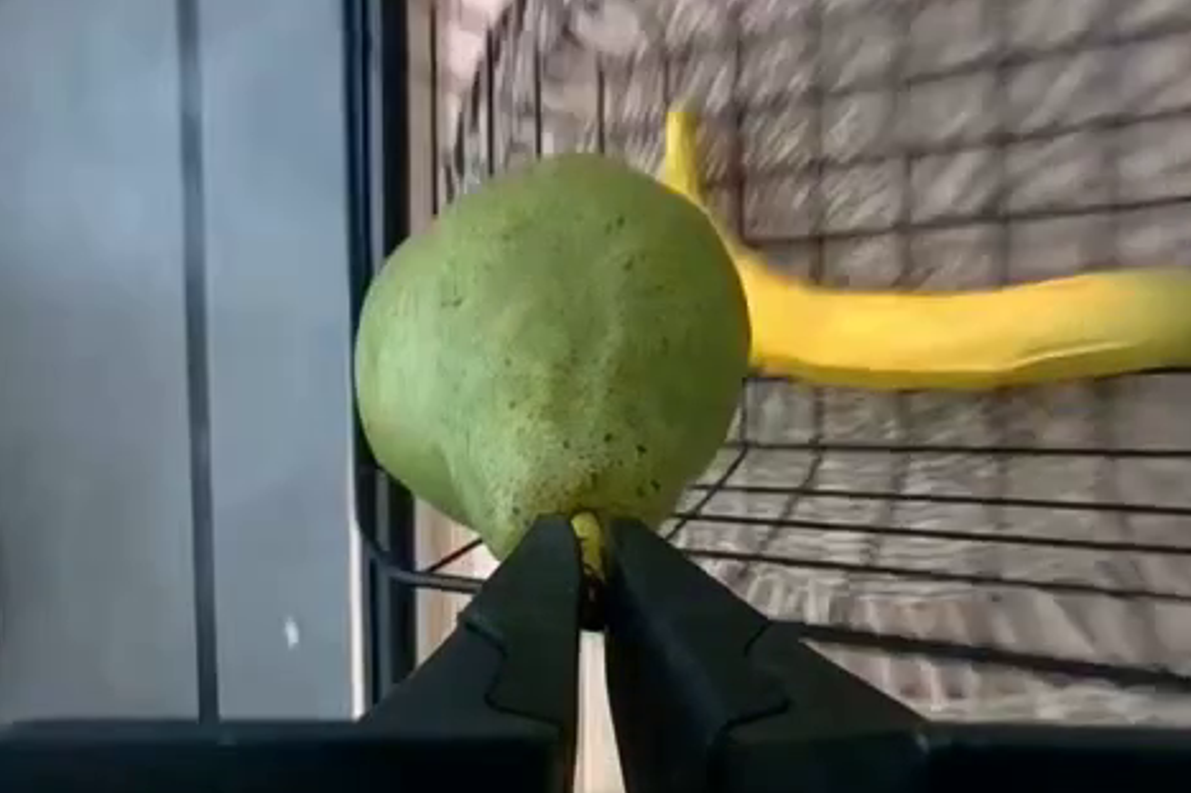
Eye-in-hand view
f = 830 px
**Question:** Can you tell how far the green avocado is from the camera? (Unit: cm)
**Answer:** 12.0 cm

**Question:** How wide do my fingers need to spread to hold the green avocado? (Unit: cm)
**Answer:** 6.1 cm

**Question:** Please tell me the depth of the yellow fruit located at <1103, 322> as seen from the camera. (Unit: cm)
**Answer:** 23.9 cm

